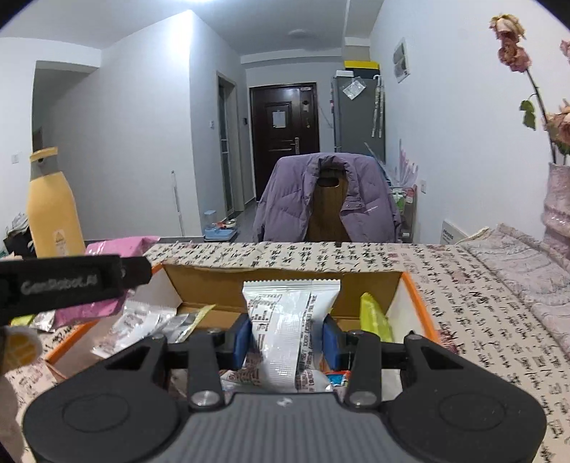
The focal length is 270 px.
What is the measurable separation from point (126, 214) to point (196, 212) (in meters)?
0.946

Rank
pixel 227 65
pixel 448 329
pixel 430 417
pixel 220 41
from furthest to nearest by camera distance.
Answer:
1. pixel 227 65
2. pixel 220 41
3. pixel 448 329
4. pixel 430 417

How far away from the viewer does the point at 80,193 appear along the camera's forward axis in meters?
2.762

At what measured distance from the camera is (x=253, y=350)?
0.375 feet

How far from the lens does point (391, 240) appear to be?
1078 mm

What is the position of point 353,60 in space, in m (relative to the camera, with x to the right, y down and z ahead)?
(0.903, -2.329, 2.993)

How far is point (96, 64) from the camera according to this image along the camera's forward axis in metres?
2.215

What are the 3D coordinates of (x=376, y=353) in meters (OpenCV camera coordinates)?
(0.029, 0.038, 0.074)

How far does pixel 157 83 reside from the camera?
2.299 meters

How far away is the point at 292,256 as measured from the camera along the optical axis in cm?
52.7

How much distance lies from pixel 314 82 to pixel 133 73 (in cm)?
286.7

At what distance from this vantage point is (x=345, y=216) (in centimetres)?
106.5

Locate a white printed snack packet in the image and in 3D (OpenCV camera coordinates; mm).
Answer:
(285, 328), at (0, 46, 121)

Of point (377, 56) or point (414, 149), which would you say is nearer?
point (414, 149)

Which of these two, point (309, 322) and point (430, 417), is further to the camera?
point (309, 322)

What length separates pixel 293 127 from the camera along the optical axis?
437.3 centimetres

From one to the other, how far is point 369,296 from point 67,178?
3992 millimetres

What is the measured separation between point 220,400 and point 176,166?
2.843 metres
